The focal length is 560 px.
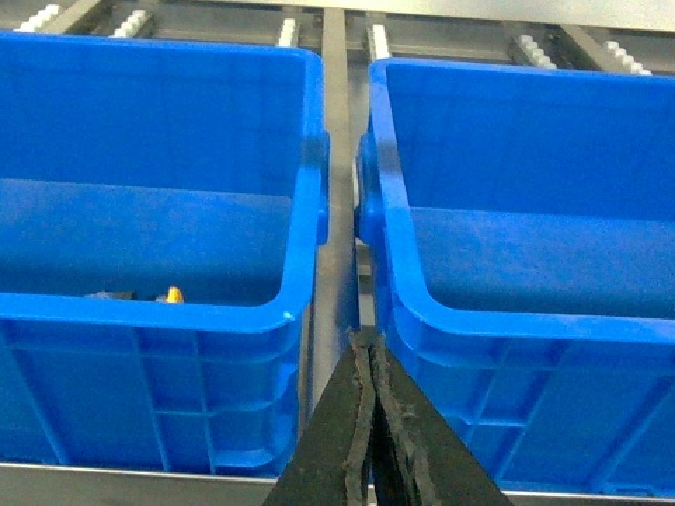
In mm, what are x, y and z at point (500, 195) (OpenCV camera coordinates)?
(167, -59, 588)

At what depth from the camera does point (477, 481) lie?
70 mm

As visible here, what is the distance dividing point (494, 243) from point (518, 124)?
0.12 meters

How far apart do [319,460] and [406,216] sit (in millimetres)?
255

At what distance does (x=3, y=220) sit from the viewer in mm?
528

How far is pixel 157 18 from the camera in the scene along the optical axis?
1.05m

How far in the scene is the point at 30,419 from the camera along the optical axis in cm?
30.6

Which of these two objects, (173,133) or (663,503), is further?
(173,133)

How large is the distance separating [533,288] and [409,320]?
296mm

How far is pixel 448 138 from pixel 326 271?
7.01 inches

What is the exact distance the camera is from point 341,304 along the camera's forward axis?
1.511 feet

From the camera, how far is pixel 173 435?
0.32 m

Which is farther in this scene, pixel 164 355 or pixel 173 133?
pixel 173 133

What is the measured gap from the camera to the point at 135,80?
492mm

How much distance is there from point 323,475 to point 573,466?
0.33 m

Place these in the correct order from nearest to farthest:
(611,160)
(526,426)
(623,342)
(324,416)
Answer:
1. (324,416)
2. (623,342)
3. (526,426)
4. (611,160)

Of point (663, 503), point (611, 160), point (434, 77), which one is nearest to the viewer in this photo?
point (663, 503)

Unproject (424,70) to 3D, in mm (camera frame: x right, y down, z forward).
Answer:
(76, -159, 494)

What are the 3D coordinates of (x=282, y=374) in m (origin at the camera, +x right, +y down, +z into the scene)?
(-0.030, 0.065, 0.304)

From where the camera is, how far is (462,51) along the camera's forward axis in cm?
106.6

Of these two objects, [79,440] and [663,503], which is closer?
[79,440]

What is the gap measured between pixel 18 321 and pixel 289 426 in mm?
170

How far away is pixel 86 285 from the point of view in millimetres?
482
